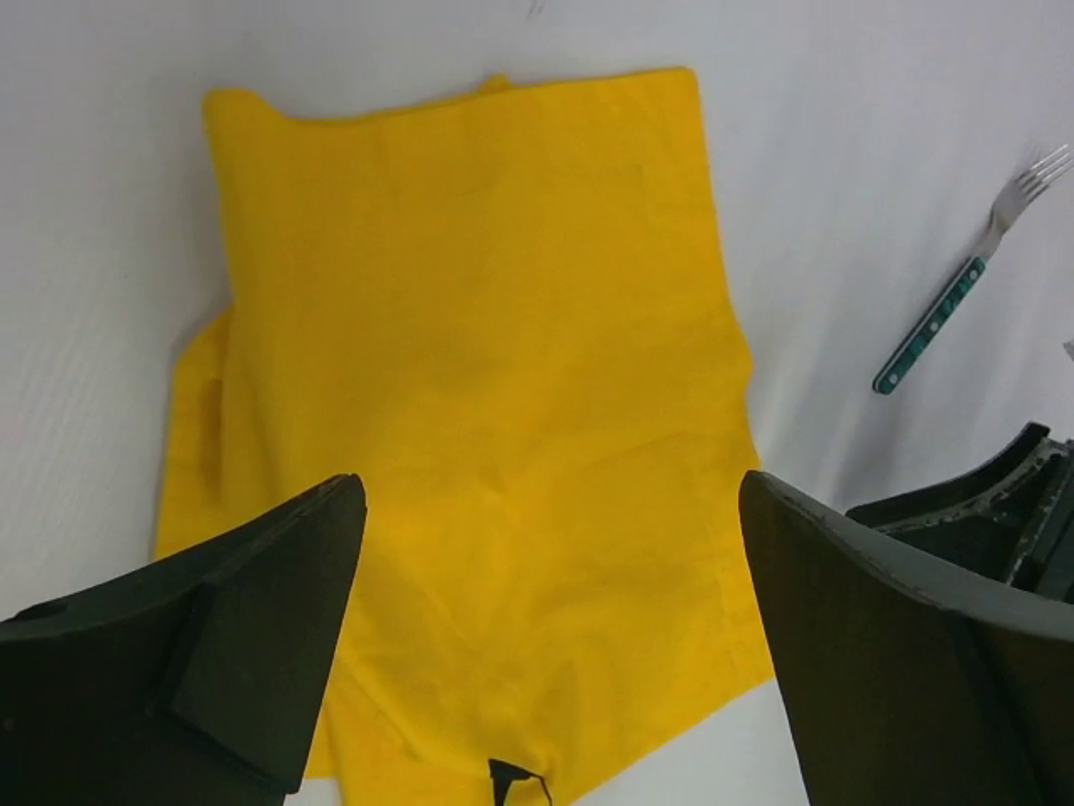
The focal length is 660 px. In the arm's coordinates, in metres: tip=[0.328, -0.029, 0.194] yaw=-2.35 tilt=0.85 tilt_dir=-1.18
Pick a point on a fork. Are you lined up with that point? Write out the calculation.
Fork: at (948, 311)
Going straight down, the gripper lands at: (402, 408)
Error right in the picture ≈ 0.362 m
Error up in the picture ≈ 0.048 m
Picture right, in the arm's axes = (cos(yaw), sin(yaw)) = (cos(-2.35), sin(-2.35)) = (-0.703, -0.711)
Picture up, in the arm's axes = (-sin(yaw), cos(yaw)) = (0.711, -0.703)
Move = error right · picture right + error up · picture up = 0.362 · (-0.703, -0.711) + 0.048 · (0.711, -0.703) = (-0.220, -0.291) m
New position = tip + move = (0.328, -0.029) + (-0.220, -0.291) = (0.108, -0.320) m
Distance to move = √((-0.220)² + (-0.291)²) = 0.365 m
Lined up (within 0.02 m)? 0.365 ≥ 0.02, so no
